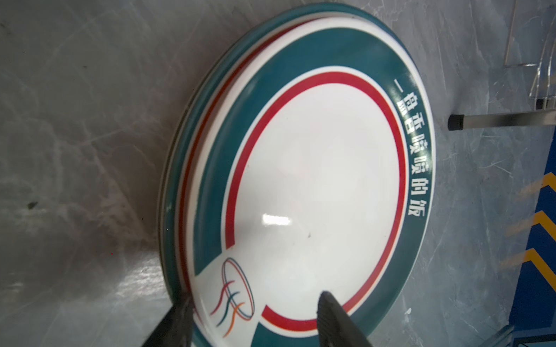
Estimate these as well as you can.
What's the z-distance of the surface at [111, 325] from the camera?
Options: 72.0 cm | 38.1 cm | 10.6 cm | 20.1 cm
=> 10.6 cm
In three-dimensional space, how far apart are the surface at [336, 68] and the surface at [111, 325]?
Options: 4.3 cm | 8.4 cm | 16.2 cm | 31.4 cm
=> 16.2 cm
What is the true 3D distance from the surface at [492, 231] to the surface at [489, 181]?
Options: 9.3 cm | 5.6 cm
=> 9.3 cm
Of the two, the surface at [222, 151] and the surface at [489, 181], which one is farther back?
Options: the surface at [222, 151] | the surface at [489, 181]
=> the surface at [489, 181]
